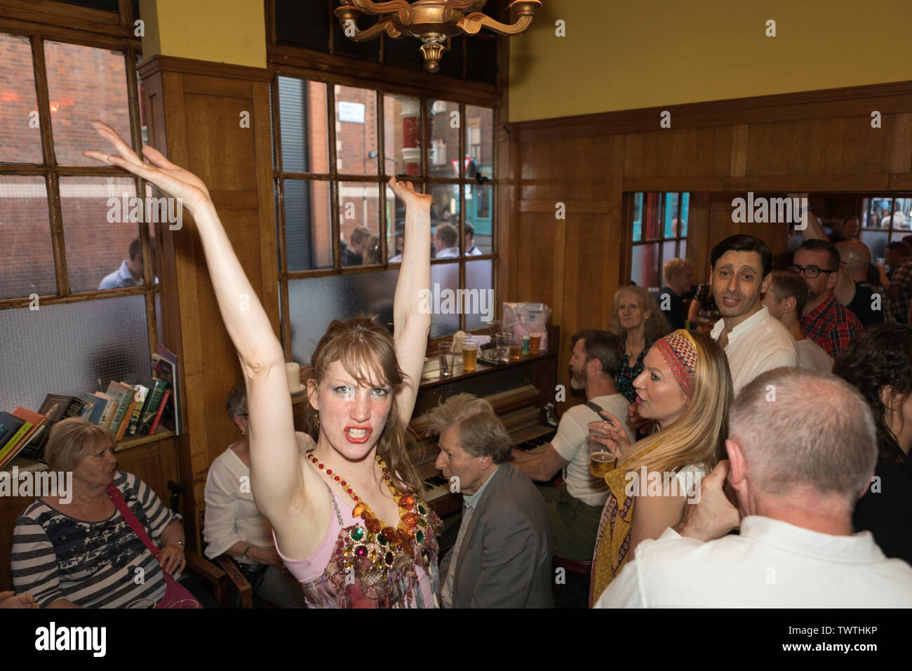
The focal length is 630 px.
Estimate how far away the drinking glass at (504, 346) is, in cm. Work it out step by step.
Opposite edges: (506, 333), (502, 360)
Actual span ≈ 19.6 cm
Apparent span = √((506 - 502)² + (360 - 333)²) = 27 px
Depth = focal length · actual span / apparent span = 630 · 19.6 / 27 = 457.3 cm
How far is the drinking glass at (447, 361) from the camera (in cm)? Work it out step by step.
Opposite edges: (446, 341), (447, 376)
Actual span ≈ 23.2 cm
Apparent span = √((447 - 446)² + (376 - 341)²) = 35 px
Depth = focal length · actual span / apparent span = 630 · 23.2 / 35 = 417.6 cm
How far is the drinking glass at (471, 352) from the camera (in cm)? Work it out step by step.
Opposite edges: (469, 335), (469, 372)
Actual span ≈ 24.3 cm
Apparent span = 372 - 335 = 37 px
Depth = focal length · actual span / apparent span = 630 · 24.3 / 37 = 413.8 cm
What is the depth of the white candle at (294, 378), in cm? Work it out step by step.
Opposite edges: (291, 362), (297, 393)
Actual span ≈ 17.0 cm
Apparent span = √((297 - 291)² + (393 - 362)²) = 32 px
Depth = focal length · actual span / apparent span = 630 · 17.0 / 32 = 334.7 cm
